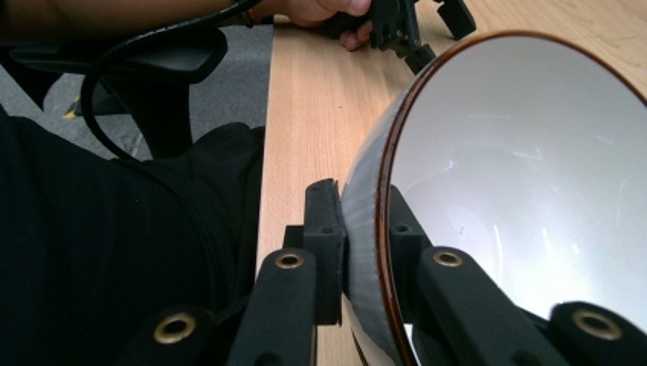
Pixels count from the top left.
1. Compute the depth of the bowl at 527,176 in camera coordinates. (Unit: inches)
Roughly 6.4 inches from the viewpoint.
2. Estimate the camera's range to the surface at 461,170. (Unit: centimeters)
It's roughly 16.1 centimeters from the lens.
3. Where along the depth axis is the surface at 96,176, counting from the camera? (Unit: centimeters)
It's about 23.9 centimeters away.
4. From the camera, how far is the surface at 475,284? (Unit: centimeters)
That's 6.2 centimeters.
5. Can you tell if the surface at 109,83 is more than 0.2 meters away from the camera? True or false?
true
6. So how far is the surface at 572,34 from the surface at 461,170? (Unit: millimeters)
Roughly 315 millimeters in a straight line.
